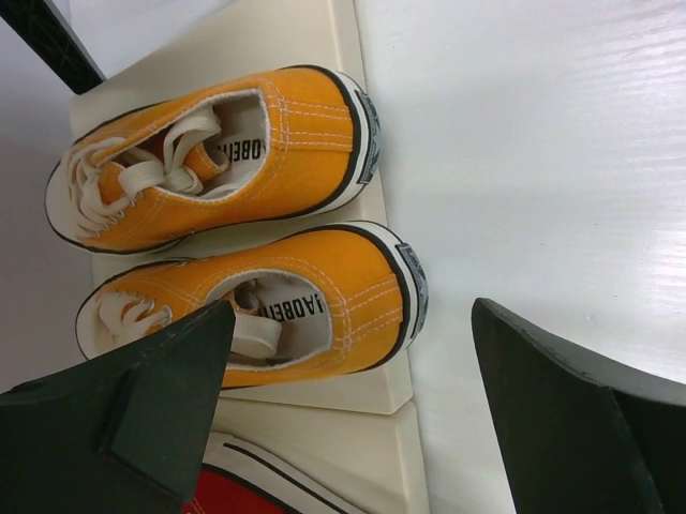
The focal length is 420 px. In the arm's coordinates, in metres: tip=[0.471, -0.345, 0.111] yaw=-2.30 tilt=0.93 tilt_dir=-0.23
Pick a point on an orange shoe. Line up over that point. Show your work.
Orange shoe: at (272, 145)
Spot straight below the gripper: (351, 311)
Error right in the picture ≈ -0.015 m
Error up in the picture ≈ 0.058 m
Picture right, in the arm's axes = (cos(yaw), sin(yaw)) = (cos(-2.30), sin(-2.30)) = (-0.666, -0.746)
Picture up, in the arm's axes = (-sin(yaw), cos(yaw)) = (0.746, -0.666)
Move = error right × picture right + error up × picture up = -0.015 × (-0.666, -0.746) + 0.058 × (0.746, -0.666) = (0.053, -0.027) m
New position = tip + move = (0.471, -0.345) + (0.053, -0.027) = (0.524, -0.372) m
Distance to move = √(0.053² + (-0.027)²) = 0.059 m
Lined up to begin with (within 0.02 m)? 0.059 ≥ 0.02, so no
